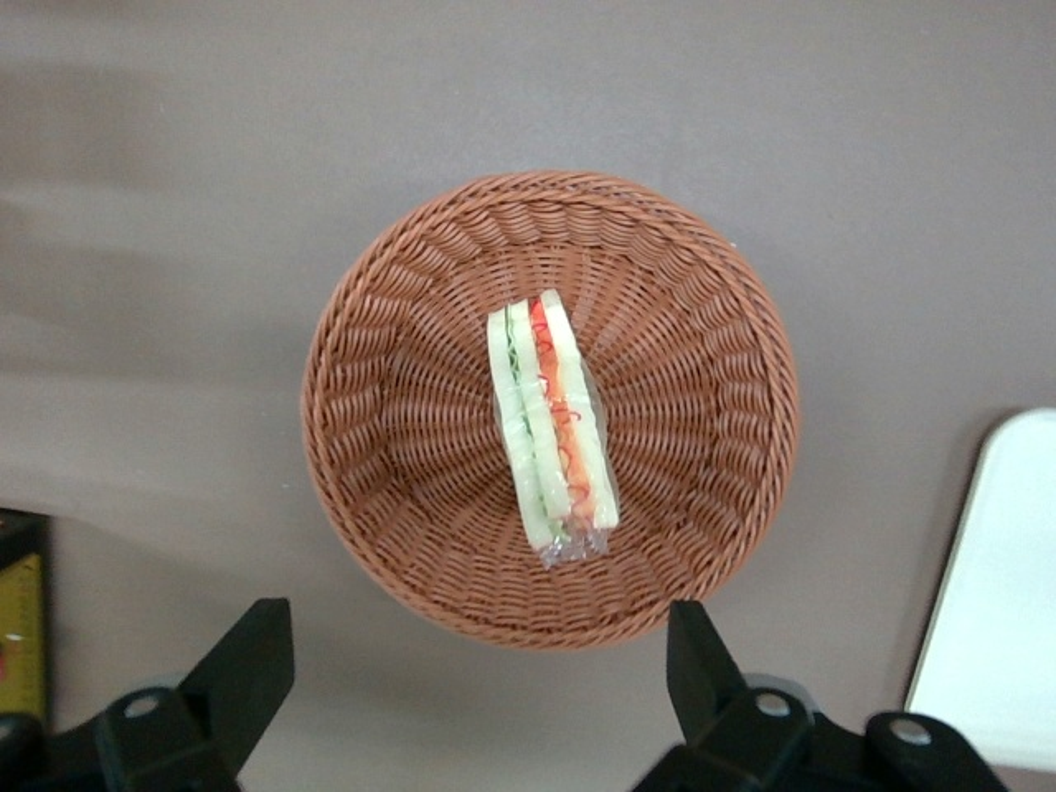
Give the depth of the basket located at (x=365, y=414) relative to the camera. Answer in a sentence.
In this image, the depth of the basket located at (x=365, y=414) is roughly 41.5 centimetres.
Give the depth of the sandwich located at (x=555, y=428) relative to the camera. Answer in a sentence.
In this image, the depth of the sandwich located at (x=555, y=428) is roughly 33.7 centimetres.
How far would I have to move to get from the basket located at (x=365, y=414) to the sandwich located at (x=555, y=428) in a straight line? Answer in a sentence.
The vector from the basket located at (x=365, y=414) to the sandwich located at (x=555, y=428) has a length of 14.3 centimetres.
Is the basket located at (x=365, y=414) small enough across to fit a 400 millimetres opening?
yes
